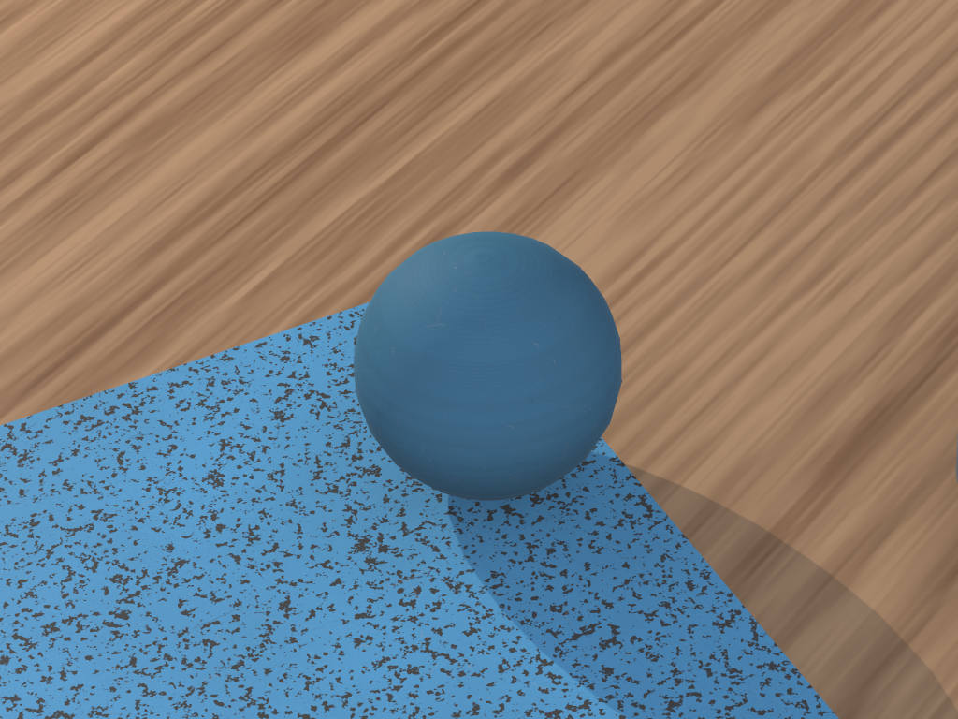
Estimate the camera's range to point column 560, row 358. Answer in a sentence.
As far as I can tell, point column 560, row 358 is 711 millimeters from the camera.

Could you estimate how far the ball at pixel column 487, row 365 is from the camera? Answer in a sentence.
Along the camera's viewing axis, the ball at pixel column 487, row 365 is 707 millimeters out.

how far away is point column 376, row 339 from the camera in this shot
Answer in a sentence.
The distance from the camera to point column 376, row 339 is 720 millimeters.

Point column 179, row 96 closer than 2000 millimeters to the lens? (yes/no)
Yes

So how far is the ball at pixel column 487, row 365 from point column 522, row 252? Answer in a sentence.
The vector from the ball at pixel column 487, row 365 to point column 522, row 252 has a length of 28 millimeters.

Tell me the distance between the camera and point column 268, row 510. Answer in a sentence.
The distance between the lens and point column 268, row 510 is 745 millimeters.

